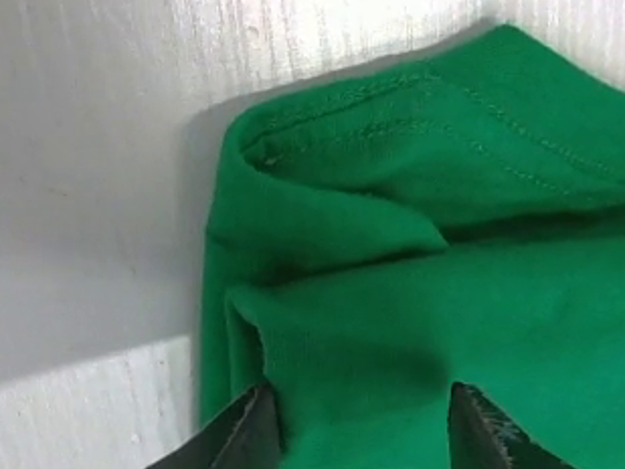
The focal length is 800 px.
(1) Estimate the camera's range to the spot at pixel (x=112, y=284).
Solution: 0.152 m
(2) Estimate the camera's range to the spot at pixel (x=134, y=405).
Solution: 0.162 m
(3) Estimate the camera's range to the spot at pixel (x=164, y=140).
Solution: 0.146 m
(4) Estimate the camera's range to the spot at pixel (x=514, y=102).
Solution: 0.158 m
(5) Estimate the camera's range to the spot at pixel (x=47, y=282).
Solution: 0.148 m
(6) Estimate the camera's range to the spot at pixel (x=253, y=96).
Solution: 0.148 m
